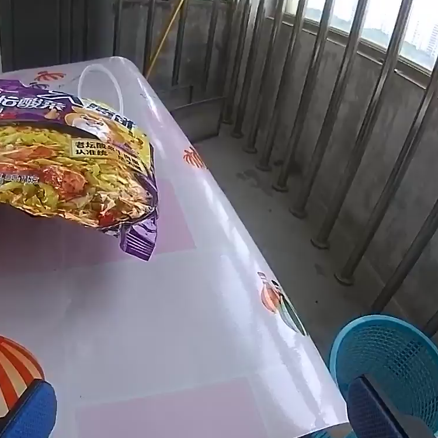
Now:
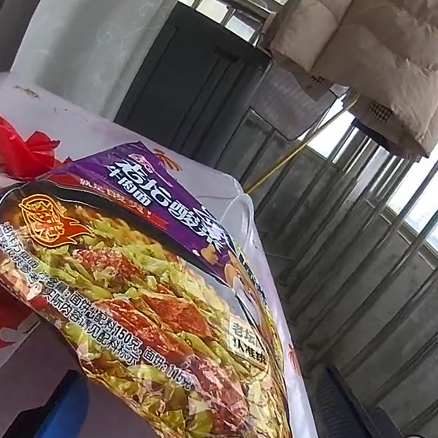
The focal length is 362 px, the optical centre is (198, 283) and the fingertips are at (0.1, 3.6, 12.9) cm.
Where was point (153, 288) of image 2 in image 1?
[11, 149]
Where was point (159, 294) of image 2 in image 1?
[15, 150]
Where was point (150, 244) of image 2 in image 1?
[5, 129]
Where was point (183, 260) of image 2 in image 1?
[31, 126]
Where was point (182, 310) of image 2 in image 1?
[33, 151]
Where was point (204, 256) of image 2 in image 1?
[47, 117]
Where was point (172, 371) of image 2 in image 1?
[24, 178]
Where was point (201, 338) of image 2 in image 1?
[47, 158]
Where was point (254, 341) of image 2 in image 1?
[96, 146]
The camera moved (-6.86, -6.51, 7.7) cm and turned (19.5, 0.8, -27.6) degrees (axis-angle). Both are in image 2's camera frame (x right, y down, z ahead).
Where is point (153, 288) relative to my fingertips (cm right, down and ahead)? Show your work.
Match in image 1: (11, 149)
Lens distortion: too large to triangulate
Depth by eye ≈ 14.1 cm
Right of the camera = (x - centre x) · depth / focal length = (153 - 198) · 14.1 / 362 = -1.8 cm
Down from the camera = (y - centre y) · depth / focal length = (288 - 283) · 14.1 / 362 = 0.2 cm
Offset = (right, down, depth) - fingertips = (-1.8, 0.2, 14.1) - (0.1, 3.6, 12.9) = (-1.9, -3.4, 1.2) cm
Between the fingers? no
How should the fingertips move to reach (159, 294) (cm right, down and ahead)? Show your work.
Match in image 1: (15, 150)
Lens distortion: too large to triangulate
Depth by eye ≈ 14.0 cm
Right of the camera = (x - centre x) · depth / focal length = (159 - 198) · 14.0 / 362 = -1.5 cm
Down from the camera = (y - centre y) · depth / focal length = (294 - 283) · 14.0 / 362 = 0.4 cm
Offset = (right, down, depth) - fingertips = (-1.5, 0.4, 14.0) - (0.1, 3.6, 12.9) = (-1.6, -3.2, 1.1) cm
Between the fingers? no
